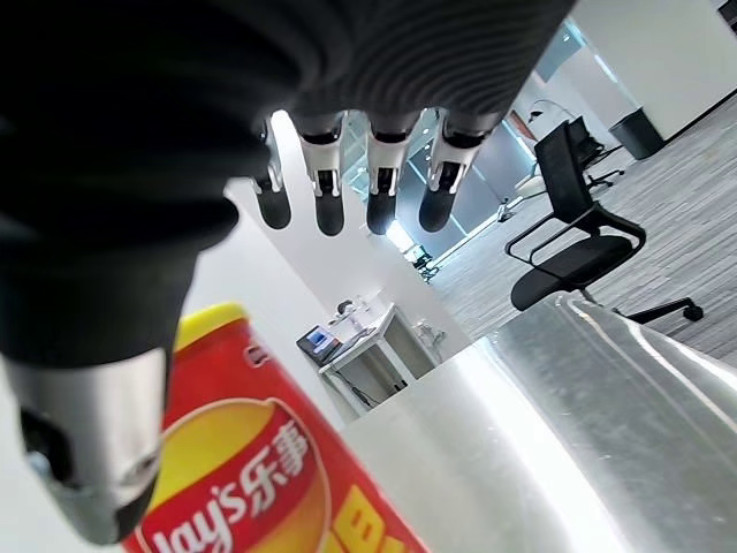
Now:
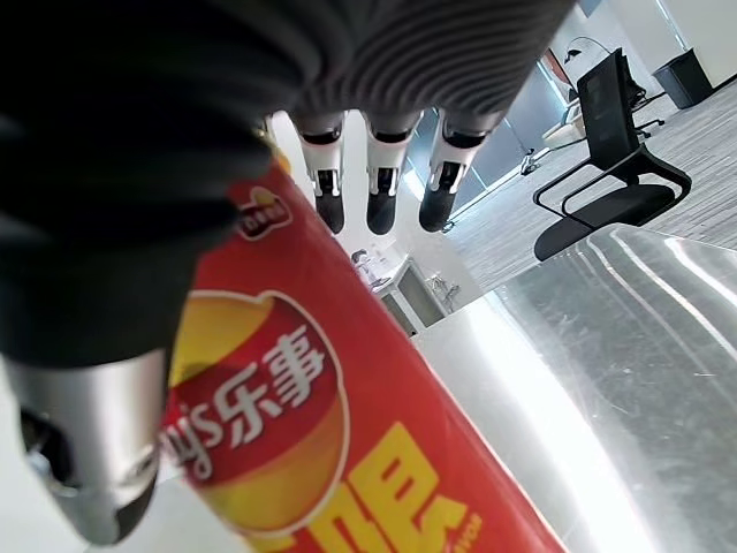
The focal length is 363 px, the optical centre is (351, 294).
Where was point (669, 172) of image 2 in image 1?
[624, 225]
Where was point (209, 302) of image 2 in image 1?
hidden
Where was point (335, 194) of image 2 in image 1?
on the gripper
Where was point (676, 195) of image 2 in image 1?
[634, 245]
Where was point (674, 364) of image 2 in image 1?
[585, 439]
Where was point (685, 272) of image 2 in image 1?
[601, 349]
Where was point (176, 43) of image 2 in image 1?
on the gripper
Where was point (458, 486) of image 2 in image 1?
out of view
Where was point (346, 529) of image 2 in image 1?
out of view
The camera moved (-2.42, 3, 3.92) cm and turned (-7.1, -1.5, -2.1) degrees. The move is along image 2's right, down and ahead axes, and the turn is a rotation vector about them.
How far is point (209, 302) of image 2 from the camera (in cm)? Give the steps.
In image 1: hidden, so can't triangulate
Depth by eye ≈ 7.4 cm
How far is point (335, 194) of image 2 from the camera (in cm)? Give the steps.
In image 1: it moves with the camera, so can't triangulate
Depth by eye ≈ 16.5 cm
